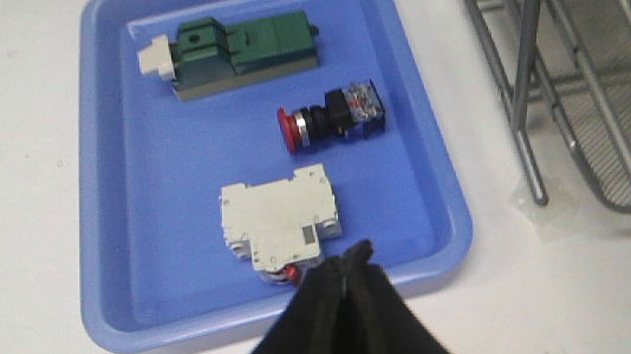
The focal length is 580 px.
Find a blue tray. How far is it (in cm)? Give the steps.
Location: (164, 282)
Edges: (81, 178), (427, 99)
Apparent size = √((427 - 81)² + (178 - 99)²) = 355 px
Real size ≈ 25.8 cm
Distance = focal length · real size / apparent size = 580 · 25.8 / 355 = 42.2 cm
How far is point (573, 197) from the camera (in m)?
0.412
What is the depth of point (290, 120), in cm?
41.9
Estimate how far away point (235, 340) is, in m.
0.386
